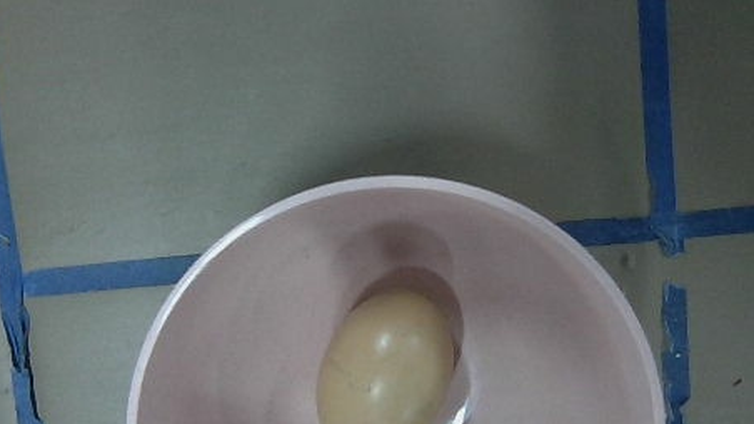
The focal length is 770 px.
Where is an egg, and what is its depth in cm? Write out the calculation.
Location: (389, 356)
Opposite edges: (326, 350), (441, 403)
Apparent size = sqrt((441 - 326)**2 + (403 - 350)**2) = 127 px
Actual size ~ 4.2 cm
Depth = focal length * actual size / apparent size = 770 * 4.2 / 127 = 25.5 cm
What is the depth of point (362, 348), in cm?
24.8
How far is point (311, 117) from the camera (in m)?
0.271
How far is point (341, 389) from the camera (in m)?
0.246
